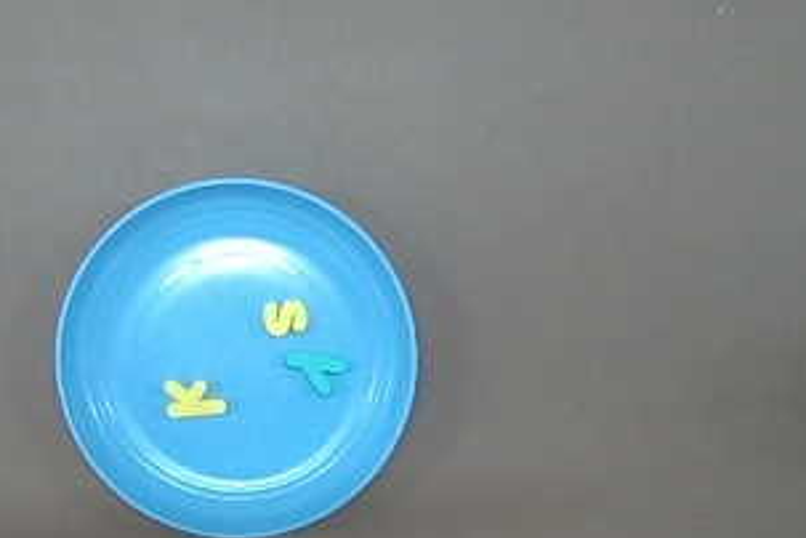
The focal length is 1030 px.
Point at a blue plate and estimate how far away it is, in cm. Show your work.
Position in the image: (166, 462)
Edges: (55, 343), (416, 373)
Apparent size = sqrt((416 - 55)^2 + (373 - 343)^2) = 362 px
Real size ≈ 19.9 cm
Depth = focal length * real size / apparent size = 1030 * 19.9 / 362 = 56.6 cm
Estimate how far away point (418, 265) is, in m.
0.585
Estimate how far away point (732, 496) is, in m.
0.601
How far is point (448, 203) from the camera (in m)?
0.582
